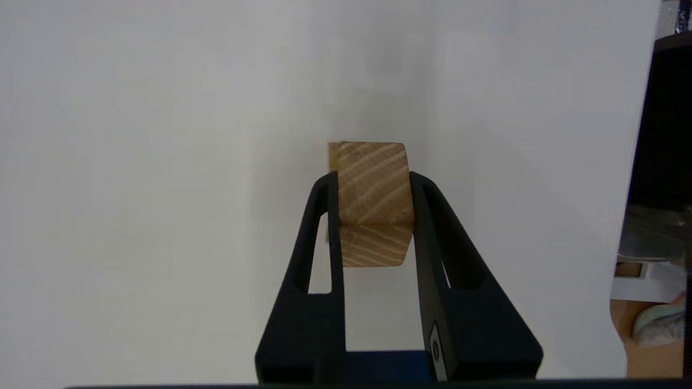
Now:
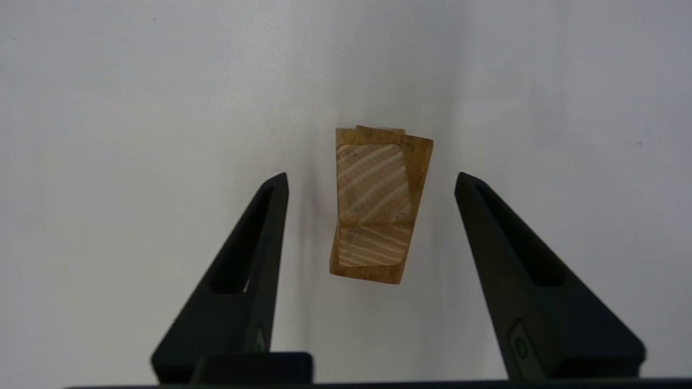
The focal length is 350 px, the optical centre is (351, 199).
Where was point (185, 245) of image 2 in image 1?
[215, 238]
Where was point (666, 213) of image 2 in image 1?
[571, 205]
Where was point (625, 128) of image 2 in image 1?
[536, 144]
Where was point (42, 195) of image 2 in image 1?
[110, 204]
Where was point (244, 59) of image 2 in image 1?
[258, 102]
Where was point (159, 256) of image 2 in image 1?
[195, 248]
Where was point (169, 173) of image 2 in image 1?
[203, 185]
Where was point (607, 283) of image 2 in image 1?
[533, 259]
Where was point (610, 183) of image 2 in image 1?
[528, 184]
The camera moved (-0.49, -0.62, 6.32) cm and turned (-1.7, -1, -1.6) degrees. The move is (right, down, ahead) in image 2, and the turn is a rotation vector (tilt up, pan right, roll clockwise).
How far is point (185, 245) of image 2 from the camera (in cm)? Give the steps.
In image 1: (215, 238)
Lens distortion: small
Corrected for the turn = (215, 238) rotated by (1.7, 1, 1.6) degrees = (221, 224)
Shift in x = 221 - 185 = 36 px
Pixels from centre = 221 - 351 = -130 px
Depth = (focal length × move right - pixels from centre × move ahead) / shift = (350 × (-0.49) - (-130) × 6.32) / 36 = (-171.5 - (-821.6)) / 36 = 650.1 / 36 = 18.1 cm
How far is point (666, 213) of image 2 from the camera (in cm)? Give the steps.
In image 1: (571, 205)
Lens distortion: small
Corrected for the turn = (571, 205) rotated by (1.7, 1, 1.6) degrees = (579, 201)
Shift in x = 579 - 666 = -87 px
Pixels from centre = 579 - 351 = 228 px
Depth = (focal length × move right - pixels from centre × move ahead) / shift = (350 × (-0.49) - 228 × 6.32) / (-87) = (-171.5 - 1440.96) / (-87) = -1612.46 / (-87) = 18.5 cm
